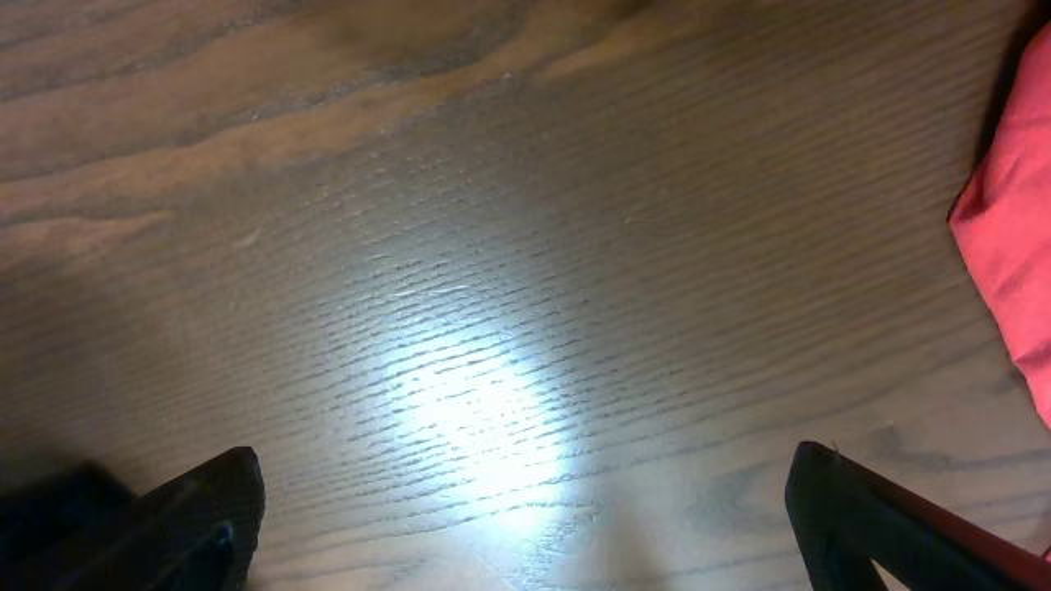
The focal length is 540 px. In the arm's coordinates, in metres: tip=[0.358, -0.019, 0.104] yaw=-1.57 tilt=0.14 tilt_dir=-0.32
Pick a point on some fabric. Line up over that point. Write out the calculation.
Fabric: pixel (1002, 212)
Going straight down, the gripper lands at: (509, 294)
Error right in the image ≈ 0.181 m
Error up in the image ≈ 0.033 m
Image right, in the arm's axes = (cos(yaw), sin(yaw)) = (cos(-1.57), sin(-1.57)) = (0.001, -1.000)
Image up, in the arm's axes = (-sin(yaw), cos(yaw)) = (1.000, 0.001)
Move = error right × image right + error up × image up = 0.181 × (0.001, -1.000) + 0.033 × (1.000, 0.001) = (0.033, -0.181) m
Goal = tip + move = (0.358, -0.019) + (0.033, -0.181) = (0.391, -0.200) m
Distance to move = √(0.033² + (-0.181)²) = 0.184 m
Already lined up (within 0.02 m)? 0.184 ≥ 0.02, so no
